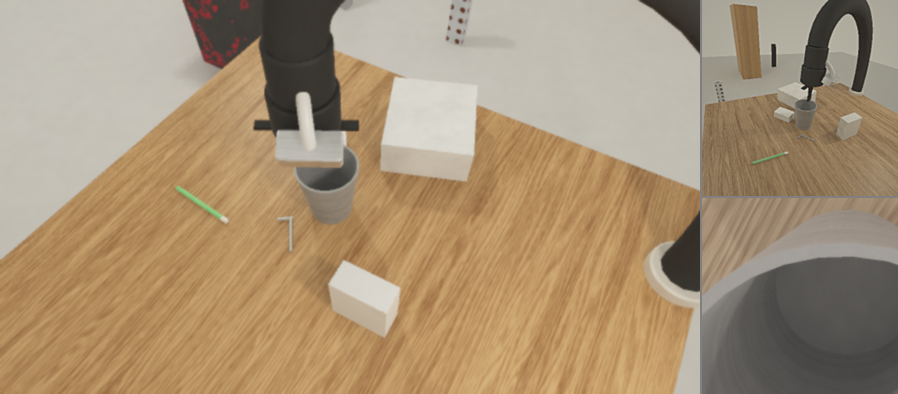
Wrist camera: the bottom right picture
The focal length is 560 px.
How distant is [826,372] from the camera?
0.727 feet

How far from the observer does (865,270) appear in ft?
0.72

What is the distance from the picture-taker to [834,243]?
0.390ft

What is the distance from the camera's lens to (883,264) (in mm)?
219

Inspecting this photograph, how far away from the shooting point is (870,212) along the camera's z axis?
0.711ft

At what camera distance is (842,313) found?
22.8 cm

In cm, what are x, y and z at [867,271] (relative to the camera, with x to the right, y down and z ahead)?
(2.6, -1.0, 22.1)

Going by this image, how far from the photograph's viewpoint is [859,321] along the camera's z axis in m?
0.23

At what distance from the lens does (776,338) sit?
0.712 ft

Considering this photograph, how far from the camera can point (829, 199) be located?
21.7 centimetres
